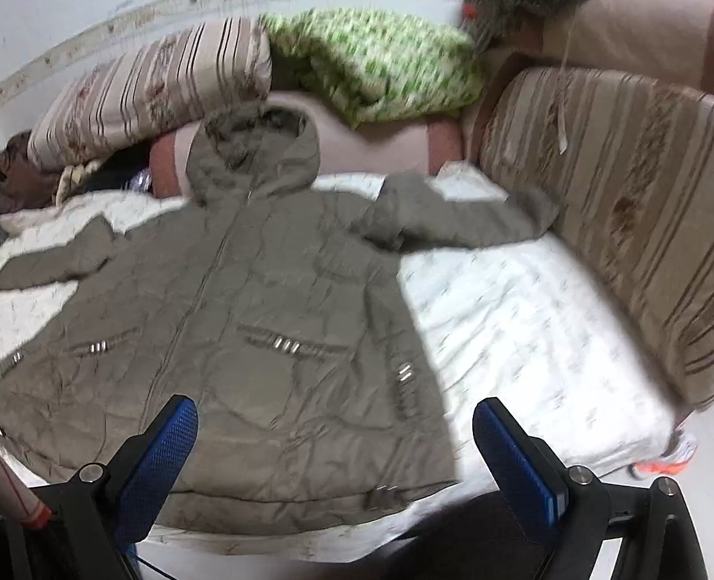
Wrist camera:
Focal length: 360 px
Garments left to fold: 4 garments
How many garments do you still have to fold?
4 garments

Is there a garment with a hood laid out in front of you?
Yes

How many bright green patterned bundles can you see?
One

distance from camera to the spot at (397, 125) (centimetres)? Return JSON.
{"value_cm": 80.6}

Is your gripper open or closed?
Open

